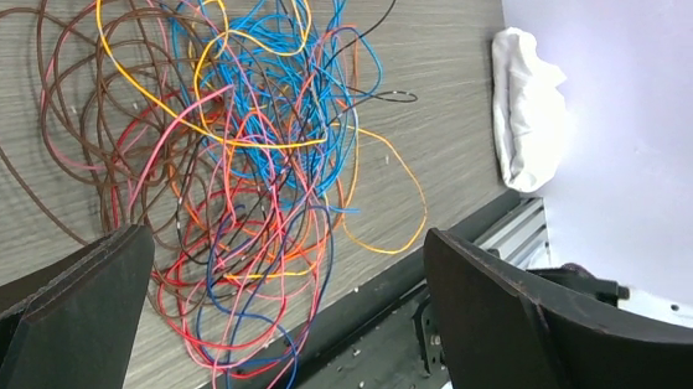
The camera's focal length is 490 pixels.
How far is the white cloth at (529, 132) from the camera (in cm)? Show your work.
True size ≈ 20.5 cm
Endpoints: (528, 33), (530, 191)
Size in pixels = √((530 - 528)² + (191 - 33)²) = 158 px
Distance from the camera = focal length · true size / size in pixels = 490 · 20.5 / 158 = 63.6 cm
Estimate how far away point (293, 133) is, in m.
0.341
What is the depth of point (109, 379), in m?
0.116
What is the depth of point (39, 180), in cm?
23.3
